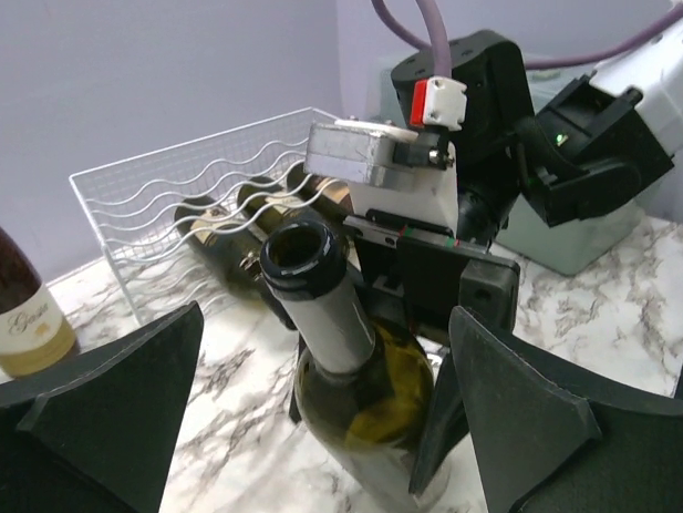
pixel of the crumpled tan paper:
Not found
direct distance pixel <430, 471>–pixel <448, 437> (centimetres):
2
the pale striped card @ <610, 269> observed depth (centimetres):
No pale striped card in view
rack position in the image:
<197, 180>
closer to viewer pixel <35, 222> vs pixel <465, 186>:
pixel <465, 186>
